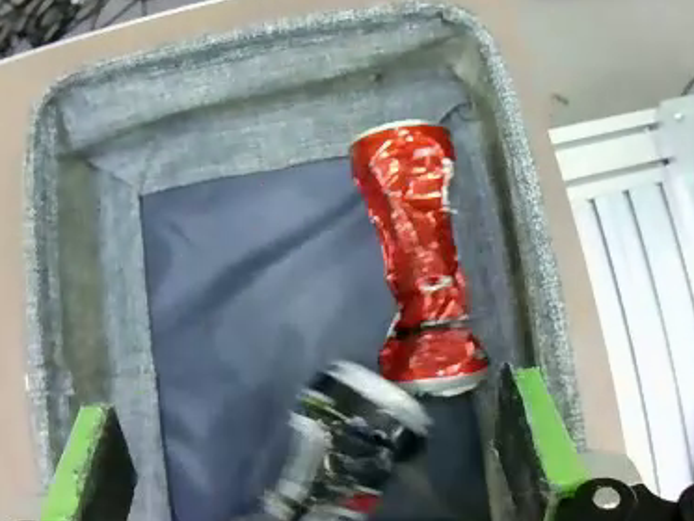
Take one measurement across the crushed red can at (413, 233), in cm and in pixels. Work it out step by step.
True span ≈ 12.4 cm
Opposite edges: (396, 122), (438, 393)
Span in pixels = √((438 - 396)² + (393 - 122)²) = 274 px
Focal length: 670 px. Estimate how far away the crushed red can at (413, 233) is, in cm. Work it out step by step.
Depth = focal length × true span / span in pixels = 670 × 12.4 / 274 = 30.3 cm
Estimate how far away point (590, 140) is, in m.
0.484
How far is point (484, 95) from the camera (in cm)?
30.3
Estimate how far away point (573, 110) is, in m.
1.203
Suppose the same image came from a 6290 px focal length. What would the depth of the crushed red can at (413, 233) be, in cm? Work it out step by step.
Depth = focal length × true span / span in pixels = 6290 × 12.4 / 274 = 284.7 cm
